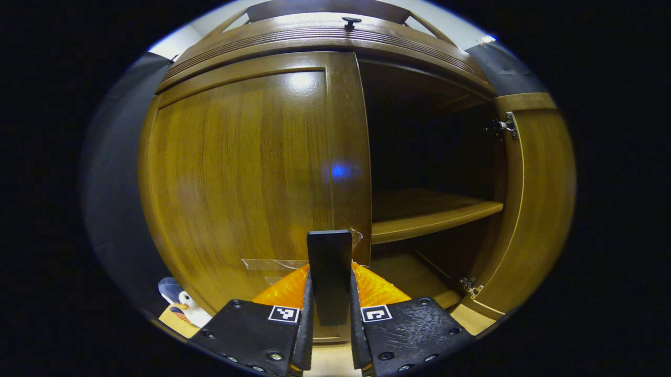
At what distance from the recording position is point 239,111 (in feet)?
0.38

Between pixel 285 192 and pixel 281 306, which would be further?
pixel 285 192

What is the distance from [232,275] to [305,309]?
0.12m

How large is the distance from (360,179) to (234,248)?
0.464ft

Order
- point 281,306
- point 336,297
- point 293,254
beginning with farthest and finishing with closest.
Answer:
1. point 293,254
2. point 336,297
3. point 281,306

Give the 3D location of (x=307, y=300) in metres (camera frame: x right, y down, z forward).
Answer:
(-0.017, 0.077, 0.082)

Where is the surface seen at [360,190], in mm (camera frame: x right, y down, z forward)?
(23, 0, 142)

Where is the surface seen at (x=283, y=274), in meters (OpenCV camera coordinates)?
(-0.051, 0.096, 0.145)

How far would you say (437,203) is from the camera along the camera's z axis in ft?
0.77

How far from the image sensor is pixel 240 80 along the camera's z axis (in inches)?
4.22

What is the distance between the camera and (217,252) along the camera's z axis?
131 millimetres

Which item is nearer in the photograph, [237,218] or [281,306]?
[281,306]

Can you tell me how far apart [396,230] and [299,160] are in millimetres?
120

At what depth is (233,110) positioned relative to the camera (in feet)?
0.37

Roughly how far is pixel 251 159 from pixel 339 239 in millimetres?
100

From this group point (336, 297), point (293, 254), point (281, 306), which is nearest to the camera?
point (281, 306)

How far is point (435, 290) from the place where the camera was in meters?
0.28

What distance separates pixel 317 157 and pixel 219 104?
0.11 m

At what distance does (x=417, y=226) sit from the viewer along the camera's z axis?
0.16m

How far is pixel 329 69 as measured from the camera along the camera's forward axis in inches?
4.59

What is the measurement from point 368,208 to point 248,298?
7.37 inches

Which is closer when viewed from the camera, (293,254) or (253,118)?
(253,118)

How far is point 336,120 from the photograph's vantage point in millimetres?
129
